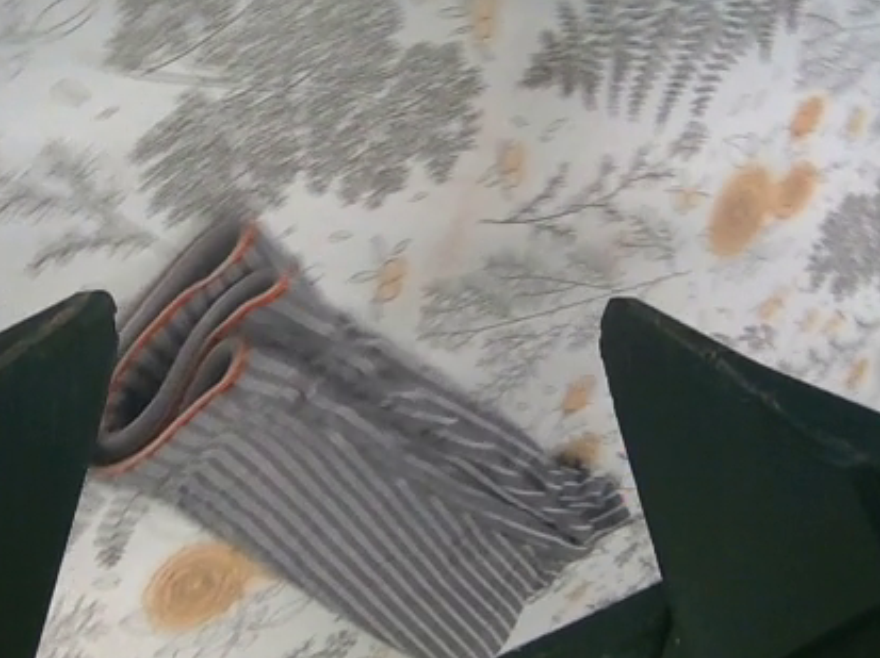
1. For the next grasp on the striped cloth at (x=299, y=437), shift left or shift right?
My answer: left.
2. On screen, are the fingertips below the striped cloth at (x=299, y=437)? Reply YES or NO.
NO.
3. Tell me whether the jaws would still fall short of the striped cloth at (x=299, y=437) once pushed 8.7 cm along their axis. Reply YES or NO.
NO
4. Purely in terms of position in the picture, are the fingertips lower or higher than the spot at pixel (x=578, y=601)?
In the picture, the fingertips appear higher than the spot at pixel (x=578, y=601).
